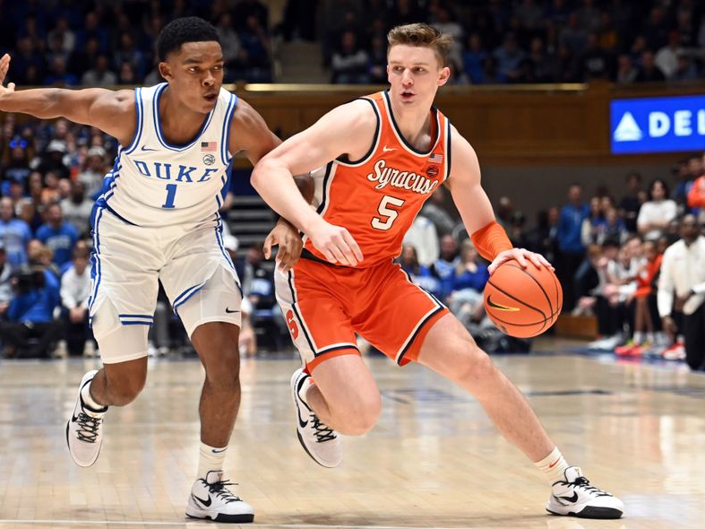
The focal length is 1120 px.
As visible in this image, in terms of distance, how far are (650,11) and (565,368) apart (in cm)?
1037

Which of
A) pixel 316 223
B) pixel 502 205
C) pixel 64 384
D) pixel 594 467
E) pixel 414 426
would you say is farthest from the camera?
pixel 502 205

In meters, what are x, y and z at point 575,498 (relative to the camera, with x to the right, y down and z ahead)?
(0.92, 0.97, 4.65)

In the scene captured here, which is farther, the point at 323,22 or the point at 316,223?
the point at 323,22

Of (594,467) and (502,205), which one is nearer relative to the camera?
(594,467)

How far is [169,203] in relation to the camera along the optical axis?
4905mm

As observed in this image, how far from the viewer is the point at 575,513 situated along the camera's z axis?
4.63 m

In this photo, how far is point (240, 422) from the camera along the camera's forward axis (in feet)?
26.1

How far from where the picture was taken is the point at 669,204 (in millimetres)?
15087

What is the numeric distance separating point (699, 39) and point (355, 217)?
16047 mm

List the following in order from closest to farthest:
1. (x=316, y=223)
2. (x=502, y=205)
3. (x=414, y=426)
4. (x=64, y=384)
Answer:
(x=316, y=223), (x=414, y=426), (x=64, y=384), (x=502, y=205)

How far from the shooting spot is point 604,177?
801 inches

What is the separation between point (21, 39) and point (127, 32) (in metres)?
1.76

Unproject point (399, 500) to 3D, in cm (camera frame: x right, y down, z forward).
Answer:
(21, 107, 507)

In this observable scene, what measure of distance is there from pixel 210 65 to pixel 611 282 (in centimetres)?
1099

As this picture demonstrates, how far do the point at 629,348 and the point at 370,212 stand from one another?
961 centimetres

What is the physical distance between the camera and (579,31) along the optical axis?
20.3 metres

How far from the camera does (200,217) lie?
16.4 feet

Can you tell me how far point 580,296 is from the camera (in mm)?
16772

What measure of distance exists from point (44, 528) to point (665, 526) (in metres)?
2.46

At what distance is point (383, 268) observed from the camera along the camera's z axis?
4918 mm

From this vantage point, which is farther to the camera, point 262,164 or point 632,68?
point 632,68

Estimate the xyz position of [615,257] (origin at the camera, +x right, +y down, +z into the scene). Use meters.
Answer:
(3.47, -0.09, 14.81)
